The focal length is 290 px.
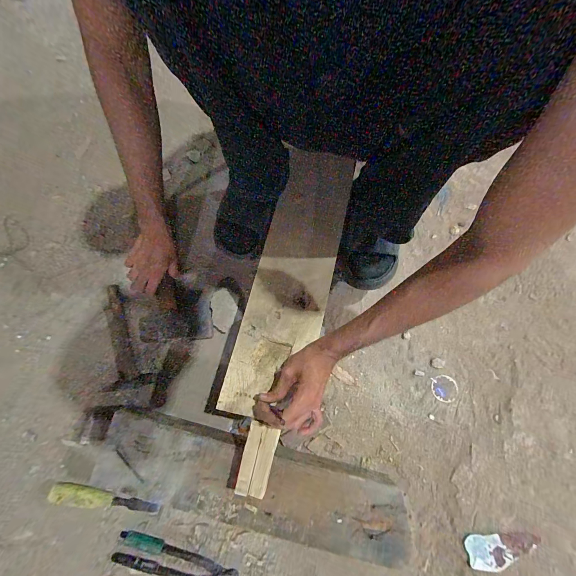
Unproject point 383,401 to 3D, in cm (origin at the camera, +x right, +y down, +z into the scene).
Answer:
(19.7, 23.4, 59.5)

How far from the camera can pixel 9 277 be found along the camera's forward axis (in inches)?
24.05

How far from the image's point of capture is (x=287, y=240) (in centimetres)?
52.9

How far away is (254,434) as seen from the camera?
0.446 meters

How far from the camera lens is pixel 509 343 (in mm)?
645

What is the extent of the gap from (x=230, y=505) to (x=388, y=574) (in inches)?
12.22

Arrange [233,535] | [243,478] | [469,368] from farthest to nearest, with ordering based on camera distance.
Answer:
[469,368]
[233,535]
[243,478]

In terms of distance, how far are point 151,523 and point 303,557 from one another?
0.897ft

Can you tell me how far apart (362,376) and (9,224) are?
0.851m

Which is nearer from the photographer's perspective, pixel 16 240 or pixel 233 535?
pixel 233 535

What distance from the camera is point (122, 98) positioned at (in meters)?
0.383

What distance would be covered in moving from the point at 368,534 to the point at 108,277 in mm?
676

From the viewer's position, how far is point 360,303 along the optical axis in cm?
64.2

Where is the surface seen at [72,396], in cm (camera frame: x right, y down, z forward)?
(-41.2, 20.7, 55.1)

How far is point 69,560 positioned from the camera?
0.491m

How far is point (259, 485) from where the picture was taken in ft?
1.411

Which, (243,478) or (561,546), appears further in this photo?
(561,546)

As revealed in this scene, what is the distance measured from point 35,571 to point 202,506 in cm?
31.9

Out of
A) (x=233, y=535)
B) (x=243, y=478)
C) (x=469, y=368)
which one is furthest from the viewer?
(x=469, y=368)

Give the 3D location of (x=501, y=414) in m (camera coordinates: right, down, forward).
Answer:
(0.433, 0.258, 0.585)

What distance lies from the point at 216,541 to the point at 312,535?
0.181m

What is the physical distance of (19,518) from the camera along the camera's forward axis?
49.6cm

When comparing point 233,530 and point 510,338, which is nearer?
point 233,530
